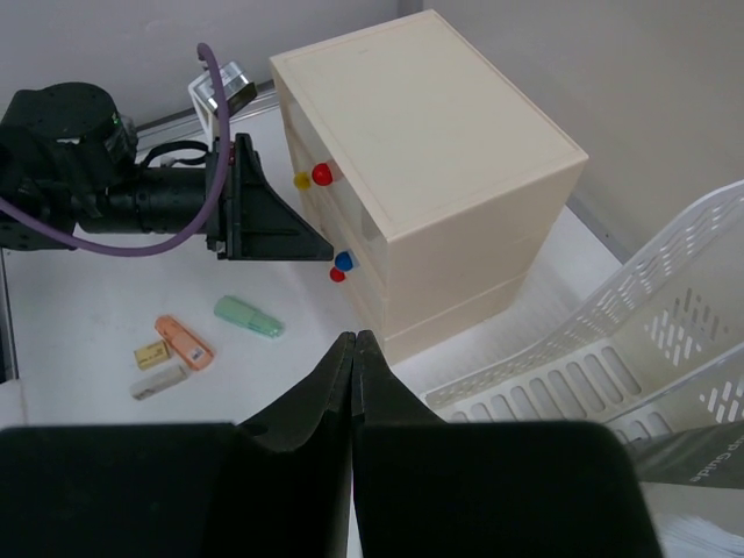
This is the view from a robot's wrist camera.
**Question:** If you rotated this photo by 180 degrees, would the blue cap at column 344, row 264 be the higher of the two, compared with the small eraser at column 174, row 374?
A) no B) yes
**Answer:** A) no

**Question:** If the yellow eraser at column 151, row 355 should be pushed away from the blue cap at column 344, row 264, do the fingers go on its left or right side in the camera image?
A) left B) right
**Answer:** B) right

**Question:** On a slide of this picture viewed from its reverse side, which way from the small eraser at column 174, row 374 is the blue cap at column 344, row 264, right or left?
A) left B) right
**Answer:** A) left

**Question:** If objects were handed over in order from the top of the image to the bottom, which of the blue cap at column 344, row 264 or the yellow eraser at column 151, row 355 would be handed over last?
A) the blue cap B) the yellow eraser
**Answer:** B) the yellow eraser

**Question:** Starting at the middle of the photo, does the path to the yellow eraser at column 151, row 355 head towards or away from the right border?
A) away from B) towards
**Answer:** A) away from

